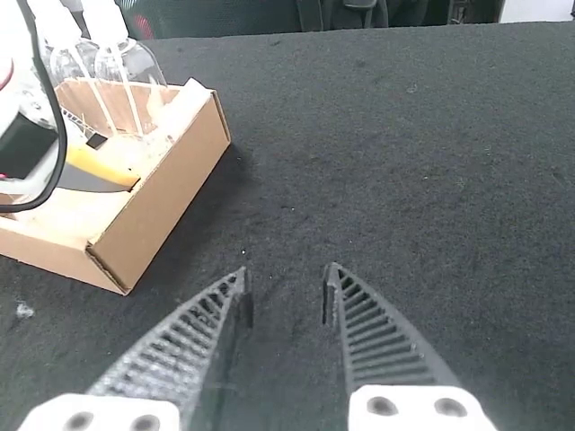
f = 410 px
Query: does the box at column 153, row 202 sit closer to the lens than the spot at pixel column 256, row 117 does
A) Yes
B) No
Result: A)
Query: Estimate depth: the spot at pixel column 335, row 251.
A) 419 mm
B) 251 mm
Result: B)
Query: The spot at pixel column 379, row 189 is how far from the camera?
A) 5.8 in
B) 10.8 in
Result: B)
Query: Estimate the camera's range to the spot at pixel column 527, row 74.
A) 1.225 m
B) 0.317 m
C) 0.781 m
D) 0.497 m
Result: B)
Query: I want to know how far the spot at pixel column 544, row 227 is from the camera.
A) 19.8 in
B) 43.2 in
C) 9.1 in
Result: C)
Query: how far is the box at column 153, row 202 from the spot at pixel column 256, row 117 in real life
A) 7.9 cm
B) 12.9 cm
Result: B)
